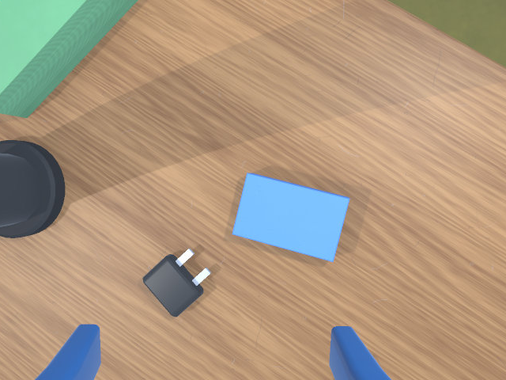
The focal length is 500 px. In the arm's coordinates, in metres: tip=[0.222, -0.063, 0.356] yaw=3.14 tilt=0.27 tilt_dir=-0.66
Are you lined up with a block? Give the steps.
Block: pixel (291, 216)
Where the gripper would land: (289, 232)
Offset right in the picture: about 0.001 m
Offset up in the picture: about 0.014 m
Picture right, in the arm's axes = (cos(yaw), sin(yaw)) = (cos(3.14), sin(3.14)) = (-1.000, 0.002)
Picture up, in the arm's axes = (-sin(yaw), cos(yaw)) = (-0.002, -1.000)
Move = offset right * picture right + offset up * picture up = 0.001 * (-1.000, 0.002) + 0.014 * (-0.002, -1.000) = (-0.001, -0.014) m
Goal = tip + move = (0.222, -0.063) + (-0.001, -0.014) = (0.221, -0.077) m
Length of the move = sqrt((-0.001)^2 + (-0.014)^2) = 0.014 m
Lined up (within 0.02 m)? 0.014 < 0.02, so yes
